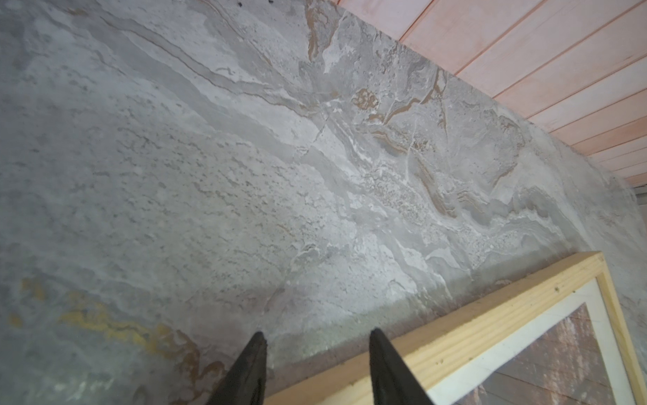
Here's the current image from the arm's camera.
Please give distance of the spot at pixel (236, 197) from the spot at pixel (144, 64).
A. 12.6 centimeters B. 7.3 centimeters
B
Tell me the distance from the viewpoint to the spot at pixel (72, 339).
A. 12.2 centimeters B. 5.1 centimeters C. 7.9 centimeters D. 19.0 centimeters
C
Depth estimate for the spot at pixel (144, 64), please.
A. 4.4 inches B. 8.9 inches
A
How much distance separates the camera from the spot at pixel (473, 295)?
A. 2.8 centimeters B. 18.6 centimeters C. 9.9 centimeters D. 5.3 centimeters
B
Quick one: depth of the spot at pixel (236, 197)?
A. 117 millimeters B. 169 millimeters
A
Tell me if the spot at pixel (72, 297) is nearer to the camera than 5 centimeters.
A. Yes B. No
B
